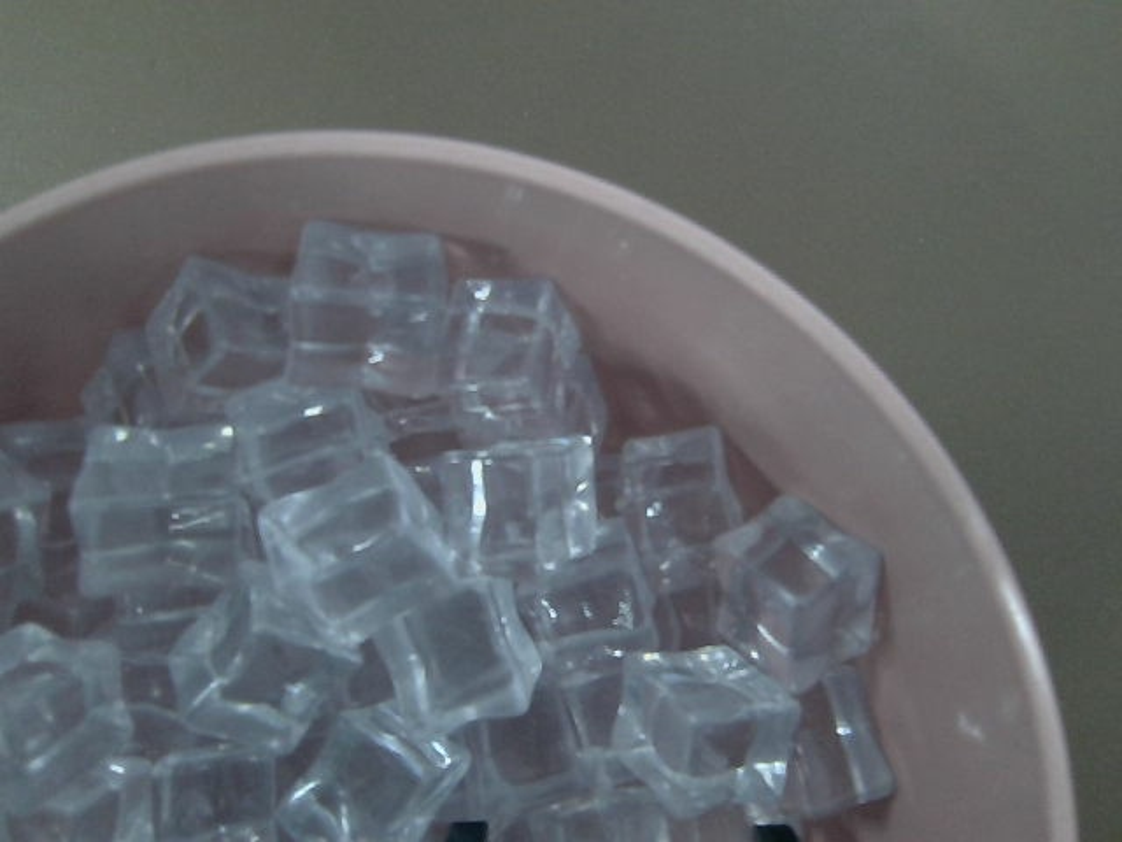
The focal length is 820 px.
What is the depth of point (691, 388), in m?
0.150
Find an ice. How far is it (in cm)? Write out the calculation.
Position in the image: (803, 592)
Edge pixels: (723, 535), (866, 646)
Span in the image = √((866 - 723)² + (646 - 535)²) = 181 px
Physical span ≈ 3.2 cm
Distance from the camera = focal length · physical span / span in the image = 820 · 3.2 / 181 = 14.5 cm
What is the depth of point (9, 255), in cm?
12.8
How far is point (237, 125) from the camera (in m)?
0.237
